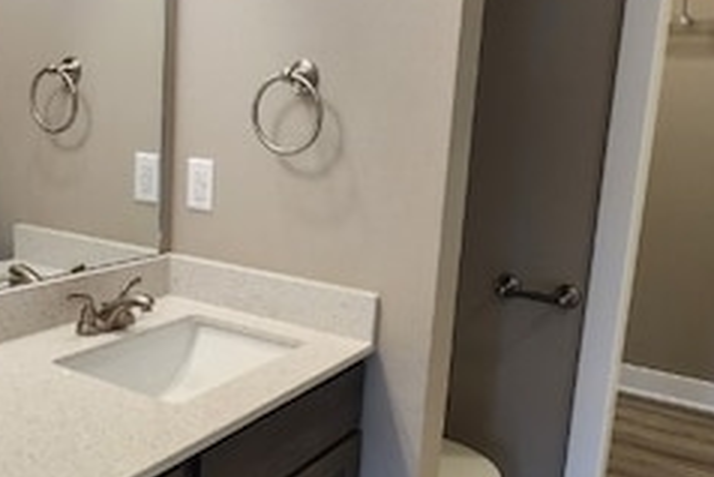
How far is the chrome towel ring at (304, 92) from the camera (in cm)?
167.4
